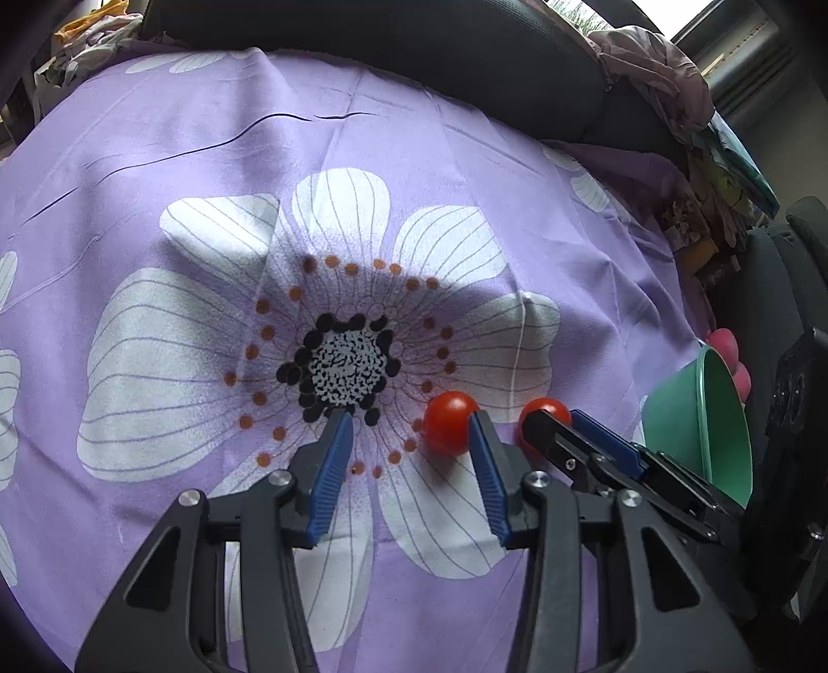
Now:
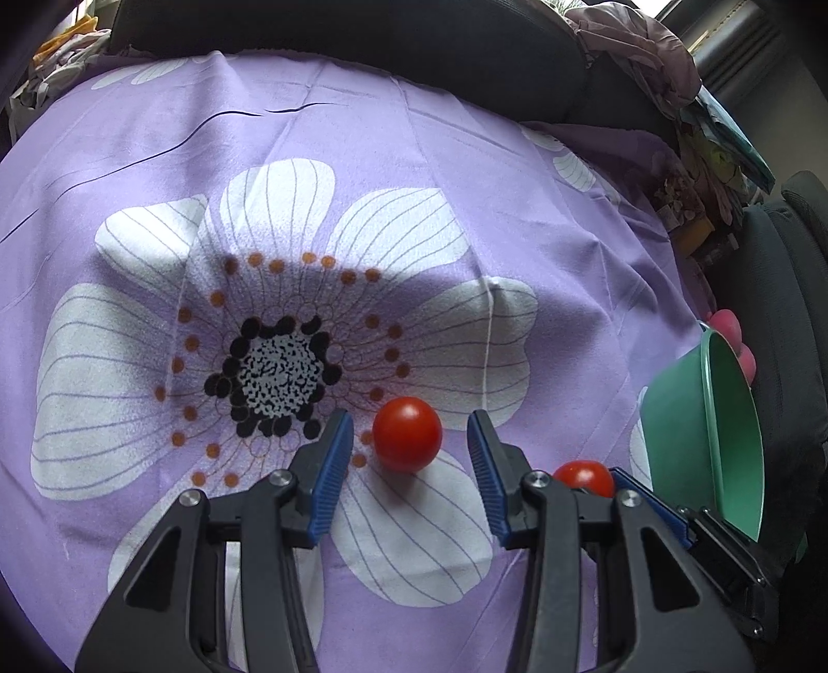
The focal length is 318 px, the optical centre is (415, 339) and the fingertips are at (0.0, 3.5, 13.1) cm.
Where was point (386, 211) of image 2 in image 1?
[436, 227]
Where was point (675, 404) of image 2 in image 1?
[673, 409]
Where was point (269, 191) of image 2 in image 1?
[333, 198]
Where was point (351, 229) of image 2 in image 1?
[410, 240]
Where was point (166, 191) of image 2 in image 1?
[224, 185]
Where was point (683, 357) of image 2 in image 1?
[681, 370]
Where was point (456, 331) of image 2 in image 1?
[495, 336]
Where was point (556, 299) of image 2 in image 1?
[574, 313]
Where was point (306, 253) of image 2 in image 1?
[376, 260]
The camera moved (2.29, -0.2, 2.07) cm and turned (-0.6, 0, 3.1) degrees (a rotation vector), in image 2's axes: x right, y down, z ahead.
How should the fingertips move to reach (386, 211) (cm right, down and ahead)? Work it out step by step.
Same point in image 1: (436, 227)
Lens distortion: too large to triangulate
Estimated depth ≈ 14.6 cm
Right of the camera ≈ -1.4 cm
Down from the camera ≈ -6.2 cm
From the fingertips = (right, down, depth) - fingertips = (-1.4, -6.2, 14.6) - (0.0, 3.5, 13.1) = (-1.4, -9.7, 1.5) cm
If I closed now, would that point be between the fingertips? no
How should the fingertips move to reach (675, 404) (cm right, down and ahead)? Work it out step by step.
Same point in image 1: (673, 409)
Lens distortion: large, but it has little effect on this depth
Without the rotation = (673, 409) rotated by (0.6, 0, -3.1) degrees = (676, 392)
Shift in y = 392 - 404 = -12 px
Pixels from centre = 392 - 339 = 53 px
Depth = (focal length × move down - pixels from centre × move ahead) / shift = (318 × (-0.2) - 53 × 2.07) / (-12) = (-63.6 - 109.71) / (-12) = -173.31 / (-12) = 14.4 cm
Right of the camera ≈ 16.0 cm
Down from the camera ≈ 4.0 cm
From the fingertips = (right, down, depth) - fingertips = (16.0, 4.0, 14.4) - (0.0, 3.5, 13.1) = (16.0, 0.5, 1.3) cm
If I closed now, would that point be between the fingertips? no
